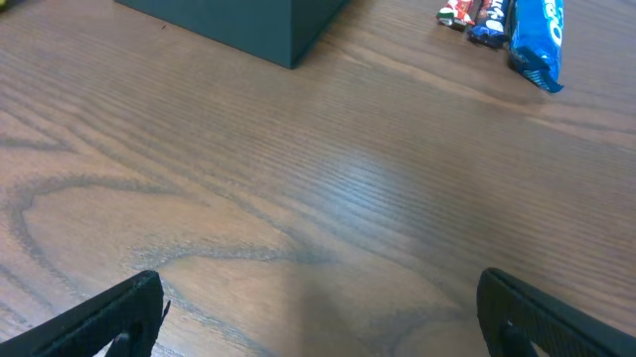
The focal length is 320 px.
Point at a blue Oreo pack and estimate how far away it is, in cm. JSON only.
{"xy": [538, 14], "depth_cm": 29.0}
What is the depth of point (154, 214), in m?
0.201
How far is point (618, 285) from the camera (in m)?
0.201
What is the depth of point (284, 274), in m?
0.188
